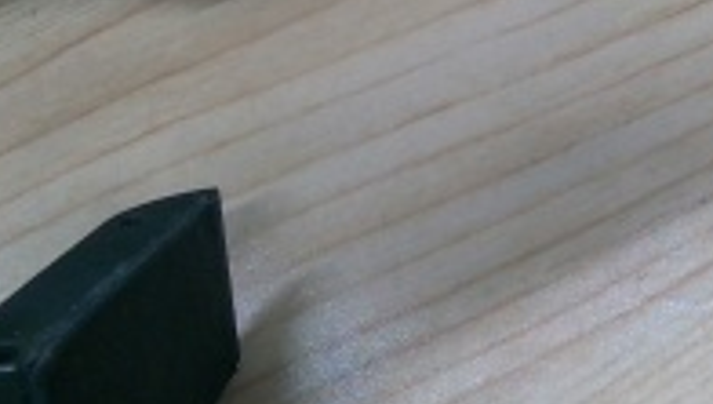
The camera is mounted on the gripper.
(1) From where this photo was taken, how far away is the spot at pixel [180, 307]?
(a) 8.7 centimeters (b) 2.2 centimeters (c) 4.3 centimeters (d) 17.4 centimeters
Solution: (a) 8.7 centimeters
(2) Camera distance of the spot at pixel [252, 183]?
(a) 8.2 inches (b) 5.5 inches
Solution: (b) 5.5 inches
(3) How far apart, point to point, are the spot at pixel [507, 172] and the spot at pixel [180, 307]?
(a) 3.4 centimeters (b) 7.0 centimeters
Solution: (b) 7.0 centimeters
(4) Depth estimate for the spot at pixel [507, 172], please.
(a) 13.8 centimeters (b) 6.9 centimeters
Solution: (a) 13.8 centimeters
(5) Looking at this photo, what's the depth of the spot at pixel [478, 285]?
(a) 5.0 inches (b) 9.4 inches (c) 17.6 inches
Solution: (a) 5.0 inches
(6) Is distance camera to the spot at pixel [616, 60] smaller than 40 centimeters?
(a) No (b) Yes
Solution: (b) Yes
